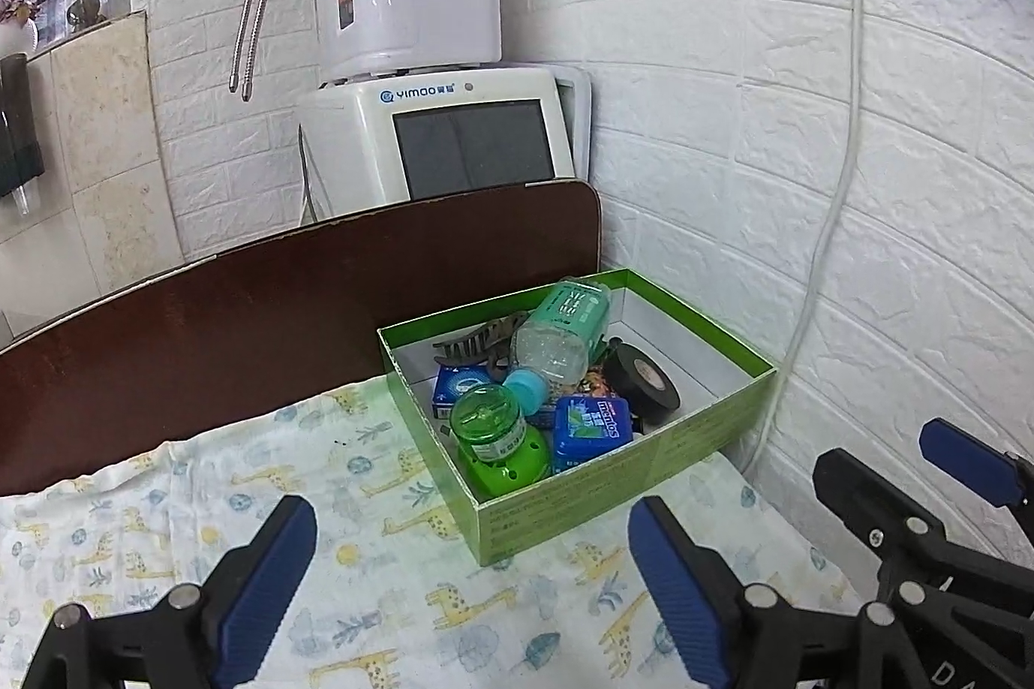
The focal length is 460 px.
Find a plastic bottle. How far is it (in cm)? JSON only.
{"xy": [560, 333], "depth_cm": 33.7}
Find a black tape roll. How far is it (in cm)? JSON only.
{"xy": [635, 377], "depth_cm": 35.2}
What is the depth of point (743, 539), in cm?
27.8
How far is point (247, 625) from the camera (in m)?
0.067
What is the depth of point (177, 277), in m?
0.286
